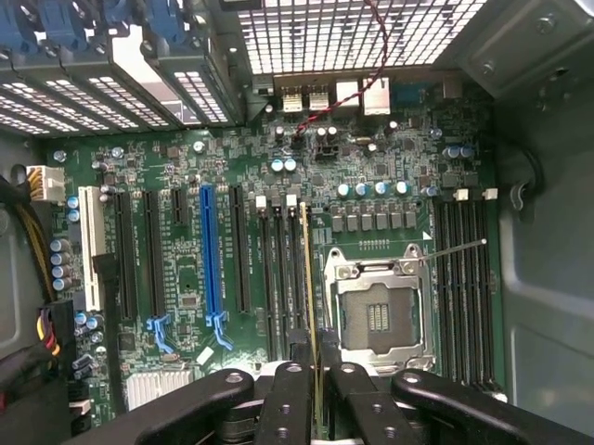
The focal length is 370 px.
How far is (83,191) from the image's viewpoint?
24.8 centimetres

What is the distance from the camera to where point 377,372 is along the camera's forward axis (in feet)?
0.854

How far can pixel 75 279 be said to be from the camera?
264 mm

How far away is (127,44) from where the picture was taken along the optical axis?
15.5 cm

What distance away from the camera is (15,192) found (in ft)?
0.693

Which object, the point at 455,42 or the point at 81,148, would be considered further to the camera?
the point at 81,148

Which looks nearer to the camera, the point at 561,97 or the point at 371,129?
the point at 561,97

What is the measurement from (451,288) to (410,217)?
6.1cm

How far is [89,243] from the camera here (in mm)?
251

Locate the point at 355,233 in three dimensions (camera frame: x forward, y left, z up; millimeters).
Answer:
(264, -42, -4)

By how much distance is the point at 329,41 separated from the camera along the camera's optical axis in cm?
18.6

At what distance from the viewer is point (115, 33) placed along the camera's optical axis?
0.153m

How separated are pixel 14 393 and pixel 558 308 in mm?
317

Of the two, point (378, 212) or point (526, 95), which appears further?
point (378, 212)

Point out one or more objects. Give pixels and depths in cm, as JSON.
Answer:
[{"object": "square silver processor socket", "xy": [379, 311], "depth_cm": 26.2}]

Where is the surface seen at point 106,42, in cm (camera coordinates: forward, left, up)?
(15.3, 8.0, 7.8)

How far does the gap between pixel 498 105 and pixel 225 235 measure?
215 millimetres

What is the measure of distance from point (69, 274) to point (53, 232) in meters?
0.033
